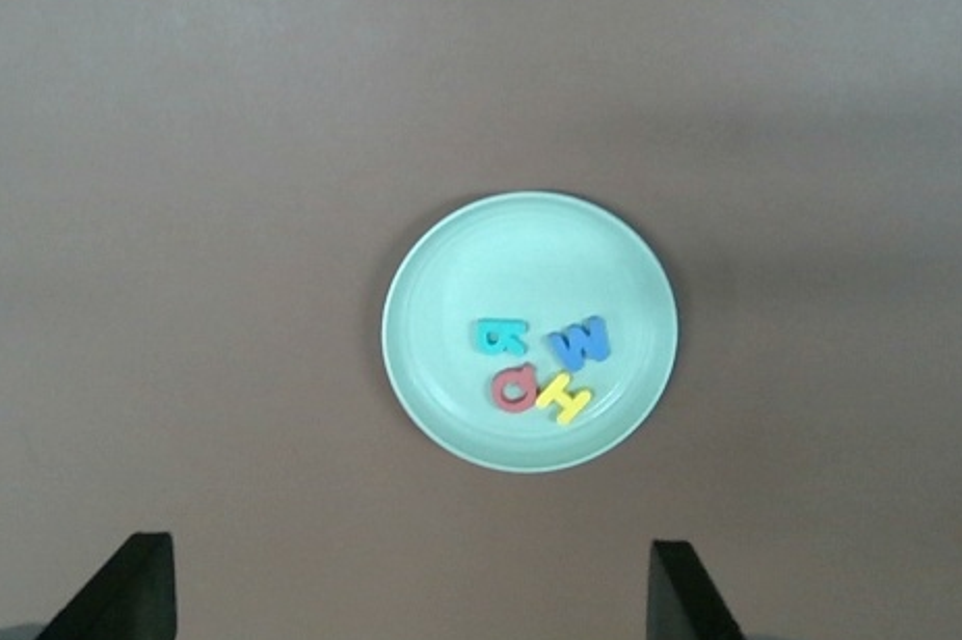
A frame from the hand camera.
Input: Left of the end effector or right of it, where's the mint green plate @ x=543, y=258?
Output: right
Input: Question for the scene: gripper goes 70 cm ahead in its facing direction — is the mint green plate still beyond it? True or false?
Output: false
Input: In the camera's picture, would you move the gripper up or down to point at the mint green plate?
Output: up
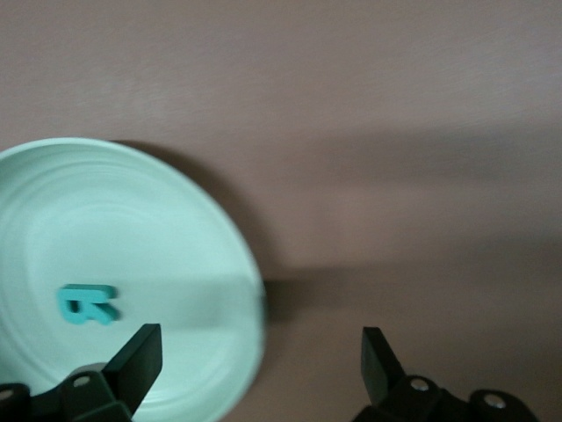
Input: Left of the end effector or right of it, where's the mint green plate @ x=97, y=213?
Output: left
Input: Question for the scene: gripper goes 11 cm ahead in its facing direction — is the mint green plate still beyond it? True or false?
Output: false
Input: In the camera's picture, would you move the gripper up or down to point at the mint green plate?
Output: up
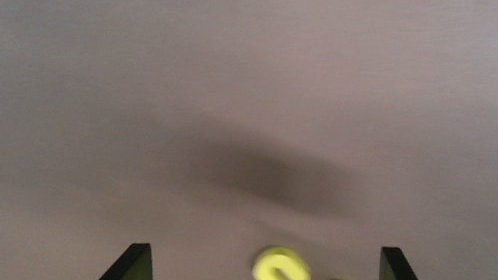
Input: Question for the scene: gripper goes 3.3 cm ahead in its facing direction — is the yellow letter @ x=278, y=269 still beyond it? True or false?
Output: true
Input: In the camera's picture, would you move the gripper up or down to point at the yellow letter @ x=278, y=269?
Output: down
